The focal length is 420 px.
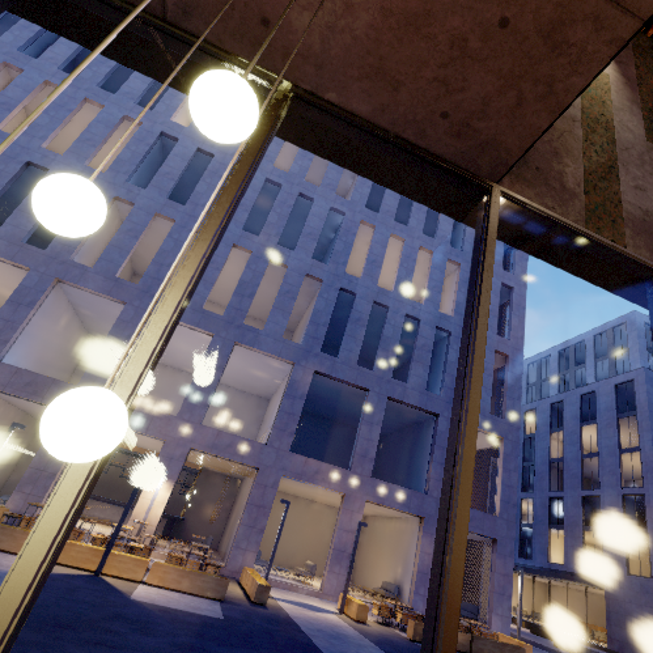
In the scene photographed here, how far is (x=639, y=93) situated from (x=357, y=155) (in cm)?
443

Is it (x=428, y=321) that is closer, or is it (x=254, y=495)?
(x=254, y=495)

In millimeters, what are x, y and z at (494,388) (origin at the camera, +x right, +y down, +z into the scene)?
(10692, 3882, 25853)

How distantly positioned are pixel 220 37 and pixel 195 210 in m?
20.3

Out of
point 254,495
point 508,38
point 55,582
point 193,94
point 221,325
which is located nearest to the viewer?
point 193,94

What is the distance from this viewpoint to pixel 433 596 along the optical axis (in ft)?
7.67

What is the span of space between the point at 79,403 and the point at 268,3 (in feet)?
10.1

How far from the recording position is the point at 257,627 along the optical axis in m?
9.50

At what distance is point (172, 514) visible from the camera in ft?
78.8

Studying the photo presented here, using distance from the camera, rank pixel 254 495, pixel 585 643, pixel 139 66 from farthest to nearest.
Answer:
pixel 585 643, pixel 254 495, pixel 139 66

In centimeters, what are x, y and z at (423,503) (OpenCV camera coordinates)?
(464, 832, 1968)

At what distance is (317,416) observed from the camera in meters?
28.1

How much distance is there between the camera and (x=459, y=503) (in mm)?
2462

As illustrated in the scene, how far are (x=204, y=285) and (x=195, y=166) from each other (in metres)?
8.89

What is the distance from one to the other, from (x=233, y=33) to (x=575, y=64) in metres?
2.48

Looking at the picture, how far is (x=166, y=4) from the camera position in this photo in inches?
125

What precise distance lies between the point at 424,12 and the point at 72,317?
2384 cm

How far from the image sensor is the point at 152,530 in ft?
54.6

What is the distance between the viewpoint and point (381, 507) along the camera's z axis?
1966 centimetres

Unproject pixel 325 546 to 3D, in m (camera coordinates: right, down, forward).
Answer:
(0.03, 13.03, 25.34)

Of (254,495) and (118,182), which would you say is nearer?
(254,495)

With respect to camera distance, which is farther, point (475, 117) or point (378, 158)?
point (378, 158)

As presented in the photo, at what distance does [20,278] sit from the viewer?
66.5 feet
